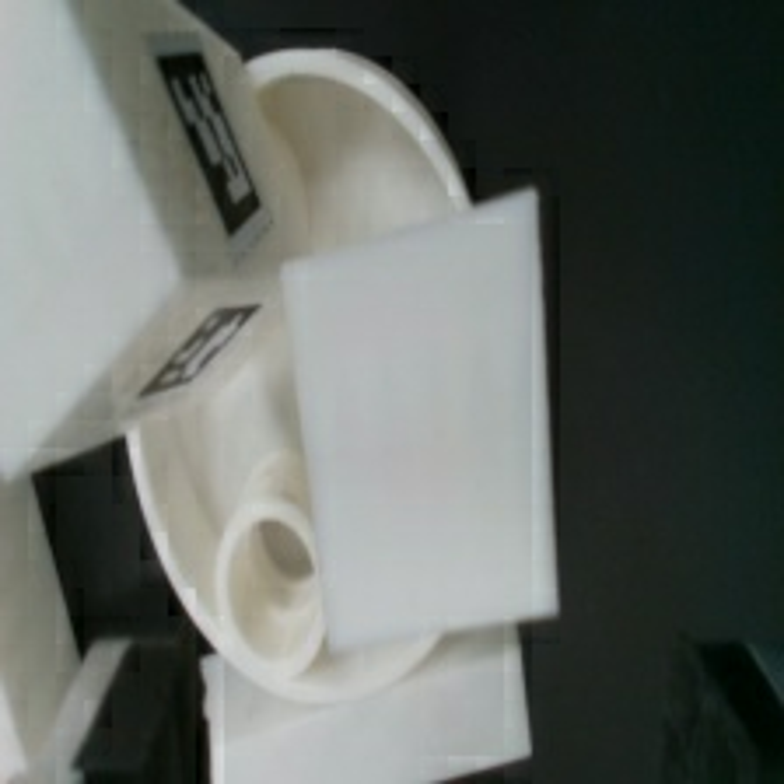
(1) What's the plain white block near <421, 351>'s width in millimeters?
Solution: Around 33 millimeters.
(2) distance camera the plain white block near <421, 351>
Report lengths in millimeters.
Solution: Around 76 millimeters.
